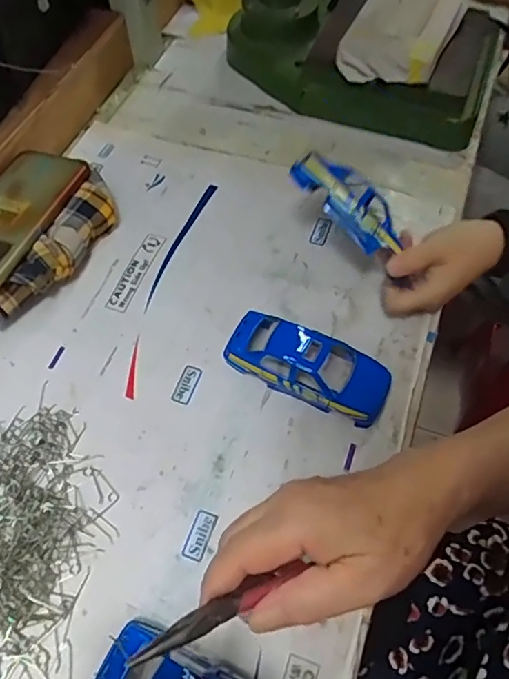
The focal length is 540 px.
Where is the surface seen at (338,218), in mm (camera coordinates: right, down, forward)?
(67, -97, 431)

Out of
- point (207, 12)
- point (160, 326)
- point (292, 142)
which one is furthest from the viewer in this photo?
point (207, 12)

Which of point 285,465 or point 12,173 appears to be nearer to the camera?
point 285,465

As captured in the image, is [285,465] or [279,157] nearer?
[285,465]

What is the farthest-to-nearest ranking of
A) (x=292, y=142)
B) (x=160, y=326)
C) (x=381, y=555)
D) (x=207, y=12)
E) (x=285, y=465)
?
(x=207, y=12) → (x=292, y=142) → (x=160, y=326) → (x=285, y=465) → (x=381, y=555)

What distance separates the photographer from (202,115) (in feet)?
1.973

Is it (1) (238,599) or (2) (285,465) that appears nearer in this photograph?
(1) (238,599)

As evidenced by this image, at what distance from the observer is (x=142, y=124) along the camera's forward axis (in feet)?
1.937

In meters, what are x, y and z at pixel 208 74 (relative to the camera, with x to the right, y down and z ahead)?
(-0.054, -0.314, 0.639)

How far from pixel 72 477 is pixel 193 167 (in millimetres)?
339

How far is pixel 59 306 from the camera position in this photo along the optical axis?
18.93 inches

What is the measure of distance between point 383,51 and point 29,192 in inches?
14.63

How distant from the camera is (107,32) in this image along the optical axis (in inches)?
23.30

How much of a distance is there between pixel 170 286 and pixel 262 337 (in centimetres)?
11.1

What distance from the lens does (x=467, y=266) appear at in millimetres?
423

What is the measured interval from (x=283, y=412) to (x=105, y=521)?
0.500ft

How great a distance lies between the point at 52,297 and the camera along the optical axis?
0.483m

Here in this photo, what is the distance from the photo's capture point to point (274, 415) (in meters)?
0.424

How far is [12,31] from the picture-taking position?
0.485 m

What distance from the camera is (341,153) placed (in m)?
0.593

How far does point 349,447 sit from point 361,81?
397 millimetres

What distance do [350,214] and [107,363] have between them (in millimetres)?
232

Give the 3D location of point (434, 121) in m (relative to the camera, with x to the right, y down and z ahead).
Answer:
(0.197, -0.239, 0.589)
